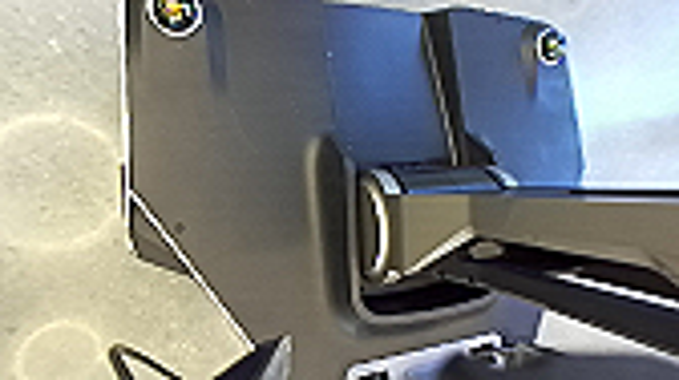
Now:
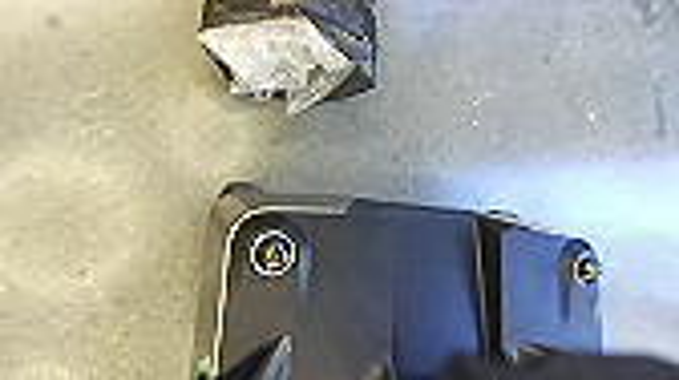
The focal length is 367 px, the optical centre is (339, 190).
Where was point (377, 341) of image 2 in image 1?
[315, 114]
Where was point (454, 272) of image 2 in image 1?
[403, 64]
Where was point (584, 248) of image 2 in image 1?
[543, 26]
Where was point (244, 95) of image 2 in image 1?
out of view
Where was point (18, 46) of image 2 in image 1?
out of view
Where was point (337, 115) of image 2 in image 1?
out of view
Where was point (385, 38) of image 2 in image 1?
out of view
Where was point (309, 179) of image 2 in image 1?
hidden
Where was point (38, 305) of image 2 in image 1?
out of view
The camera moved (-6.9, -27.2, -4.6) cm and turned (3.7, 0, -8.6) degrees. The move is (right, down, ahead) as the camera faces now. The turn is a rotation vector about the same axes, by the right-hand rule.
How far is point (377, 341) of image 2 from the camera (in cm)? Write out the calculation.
Match in image 1: (315, 114)
Lens distortion: small
Without the rotation = (315, 114) rotated by (-3.7, 0, 8.6) degrees = (325, 136)
Disparity in y = 136 − 341 = -205 px
Pixels from centre = 136 − 190 = -54 px
Depth = (focal length × move down − pixels from centre × move ahead) ÷ disparity = (367 × (-27.2) − (-54) × (-4.6)) ÷ (-205) = (-9982.4 − 248.4) ÷ (-205) = -10230.8 ÷ (-205) = 49.9 cm
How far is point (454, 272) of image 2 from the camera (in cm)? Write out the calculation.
Match in image 1: (403, 64)
Lens distortion: small
Without the rotation = (403, 64) rotated by (-3.7, 0, 8.6) degrees = (418, 101)
Disparity in y = 101 − 272 = -171 px
Pixels from centre = 101 − 190 = -89 px
Depth = (focal length × move down − pixels from centre × move ahead) ÷ disparity = (367 × (-27.2) − (-89) × (-4.6)) ÷ (-171) = (-9982.4 − 409.4) ÷ (-171) = -10391.8 ÷ (-171) = 60.8 cm
